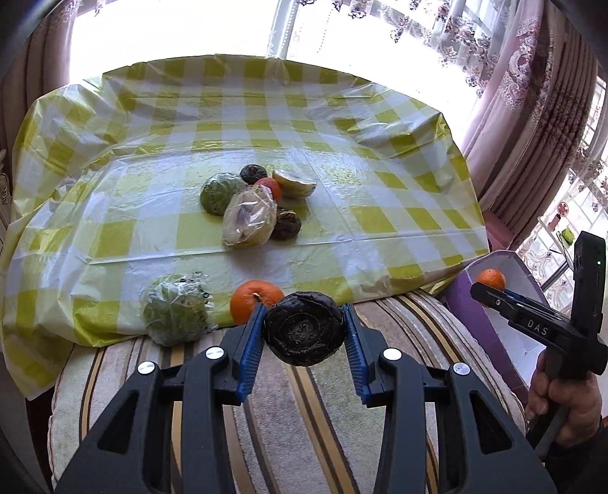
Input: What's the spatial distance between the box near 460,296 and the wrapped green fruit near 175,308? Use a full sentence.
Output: A straight line from the box near 460,296 to the wrapped green fruit near 175,308 would be 13.9 inches long.
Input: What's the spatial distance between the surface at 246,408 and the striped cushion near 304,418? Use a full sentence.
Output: A straight line from the surface at 246,408 to the striped cushion near 304,418 would be 1.4 inches long.
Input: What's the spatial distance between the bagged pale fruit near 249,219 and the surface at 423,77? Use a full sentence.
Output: A straight line from the bagged pale fruit near 249,219 to the surface at 423,77 would be 38.3 inches long.
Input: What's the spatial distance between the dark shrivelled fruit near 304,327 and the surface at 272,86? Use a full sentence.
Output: A straight line from the dark shrivelled fruit near 304,327 to the surface at 272,86 would be 25.8 inches long.
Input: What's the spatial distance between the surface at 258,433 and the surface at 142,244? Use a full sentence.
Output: A straight line from the surface at 258,433 to the surface at 142,244 would be 8.4 inches long.
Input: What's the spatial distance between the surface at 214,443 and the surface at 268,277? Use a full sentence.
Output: A straight line from the surface at 214,443 to the surface at 268,277 would be 7.3 inches long.
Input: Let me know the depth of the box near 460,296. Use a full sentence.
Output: In camera coordinates, the box near 460,296 has a depth of 11.3 inches.
